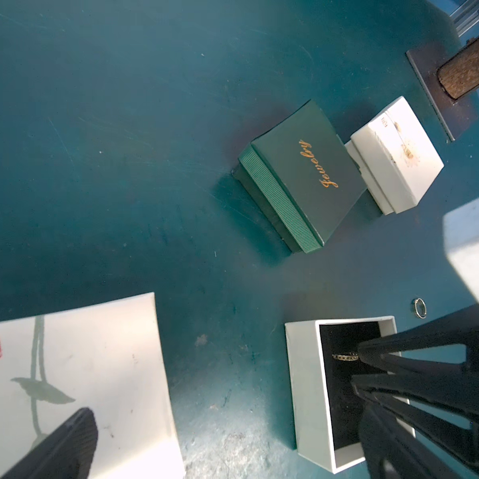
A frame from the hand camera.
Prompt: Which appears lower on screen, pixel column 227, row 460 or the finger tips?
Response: Pixel column 227, row 460

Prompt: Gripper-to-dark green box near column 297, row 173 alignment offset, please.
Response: Right by 4.8 cm and up by 4.9 cm

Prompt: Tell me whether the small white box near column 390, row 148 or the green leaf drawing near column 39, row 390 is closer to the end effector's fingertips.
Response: The green leaf drawing

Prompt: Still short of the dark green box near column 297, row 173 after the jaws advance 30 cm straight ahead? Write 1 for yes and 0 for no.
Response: 0

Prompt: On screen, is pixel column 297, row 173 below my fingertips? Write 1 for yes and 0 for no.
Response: 0

